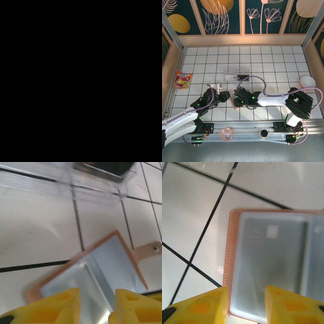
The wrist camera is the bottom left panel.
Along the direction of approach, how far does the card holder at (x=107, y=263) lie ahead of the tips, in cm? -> 12.2 centimetres
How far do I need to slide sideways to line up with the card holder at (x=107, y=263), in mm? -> 14 millimetres right
